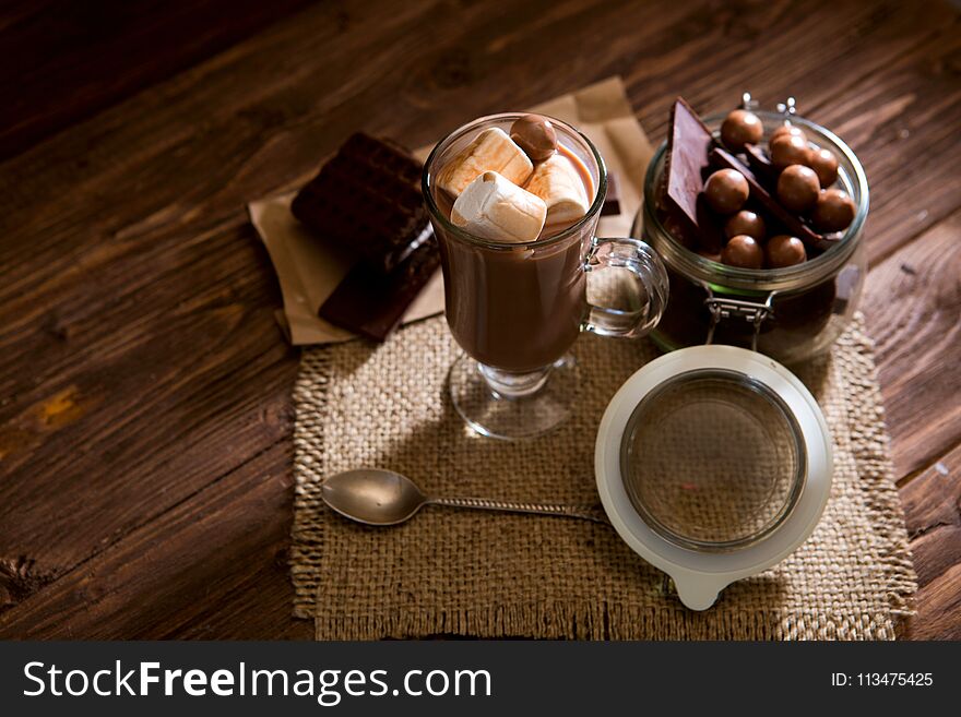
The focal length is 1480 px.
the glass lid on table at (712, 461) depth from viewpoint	25.9 inches
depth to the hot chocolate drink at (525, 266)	23.3 inches
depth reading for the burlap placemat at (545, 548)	25.8 inches
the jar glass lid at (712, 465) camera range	25.9 inches
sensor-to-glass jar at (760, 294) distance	25.3 inches
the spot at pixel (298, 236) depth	29.1 inches
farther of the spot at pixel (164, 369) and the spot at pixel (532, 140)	the spot at pixel (164, 369)
